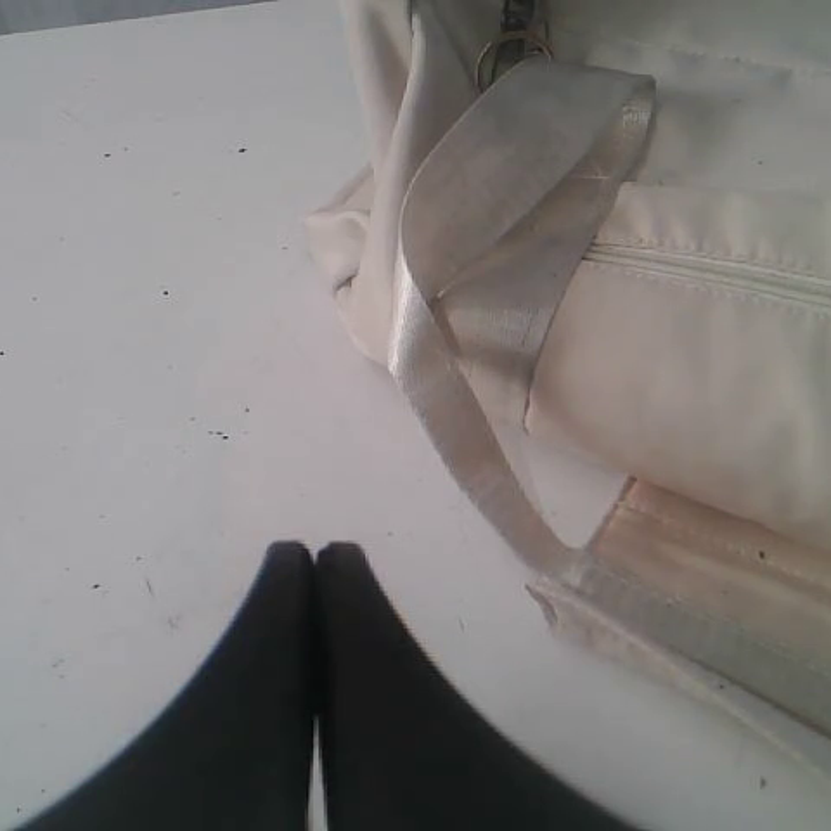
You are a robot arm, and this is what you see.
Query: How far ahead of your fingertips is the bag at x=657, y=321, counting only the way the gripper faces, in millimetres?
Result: roughly 139 mm
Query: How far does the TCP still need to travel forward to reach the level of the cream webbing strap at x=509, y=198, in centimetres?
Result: roughly 17.5 cm
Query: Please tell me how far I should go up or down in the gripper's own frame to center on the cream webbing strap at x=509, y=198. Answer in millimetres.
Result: up 30 mm
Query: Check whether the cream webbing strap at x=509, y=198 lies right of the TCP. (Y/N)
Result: Y
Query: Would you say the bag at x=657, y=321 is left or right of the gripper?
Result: right
